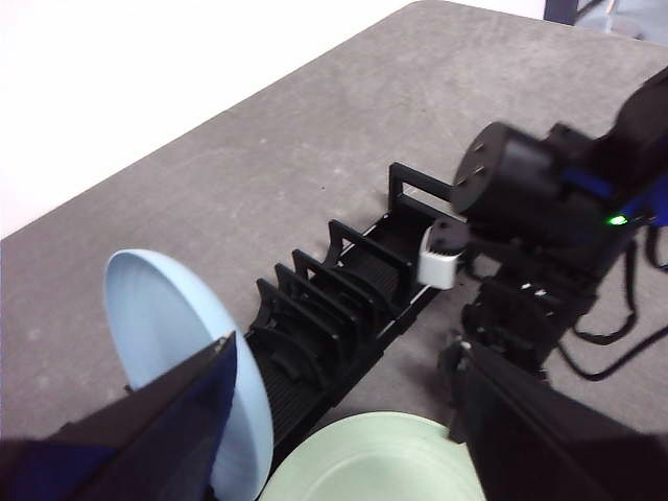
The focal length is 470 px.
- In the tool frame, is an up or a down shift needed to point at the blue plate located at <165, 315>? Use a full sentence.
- In the tool frame, pointing straight at the blue plate located at <165, 315> requires the gripper to move down.
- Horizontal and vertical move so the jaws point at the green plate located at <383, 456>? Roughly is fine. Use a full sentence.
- The in-plane displacement between the gripper axis and the green plate located at <383, 456> amounts to 3 centimeters to the right and 22 centimeters down.
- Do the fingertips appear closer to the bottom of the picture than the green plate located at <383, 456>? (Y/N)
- N.
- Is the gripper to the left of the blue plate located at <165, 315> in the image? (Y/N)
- N
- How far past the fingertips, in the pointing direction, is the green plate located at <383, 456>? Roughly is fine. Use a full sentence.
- Counting only the direction the gripper points, the green plate located at <383, 456> is ahead of the jaw tips by 19 centimeters.
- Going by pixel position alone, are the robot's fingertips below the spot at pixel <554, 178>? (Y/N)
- Y.
